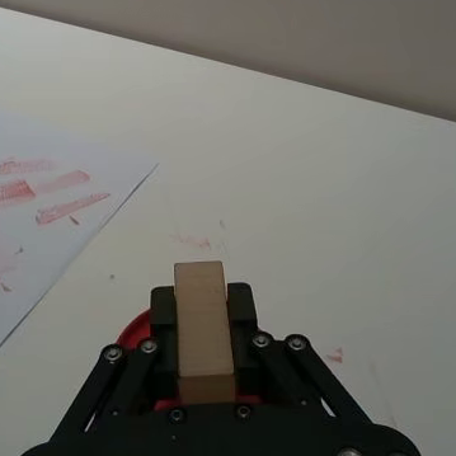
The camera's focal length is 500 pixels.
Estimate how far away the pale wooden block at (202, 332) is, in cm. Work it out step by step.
Real span ≈ 1.6 cm
Endpoints: (177, 334), (230, 331)
Span in the image = sqrt((230 - 177)^2 + (334 - 331)^2) = 53 px
Distance from the camera = focal length * real span / span in the image = 500 * 1.6 / 53 = 15.1 cm
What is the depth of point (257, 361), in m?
0.14
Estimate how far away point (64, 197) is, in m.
0.28
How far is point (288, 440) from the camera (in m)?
0.10
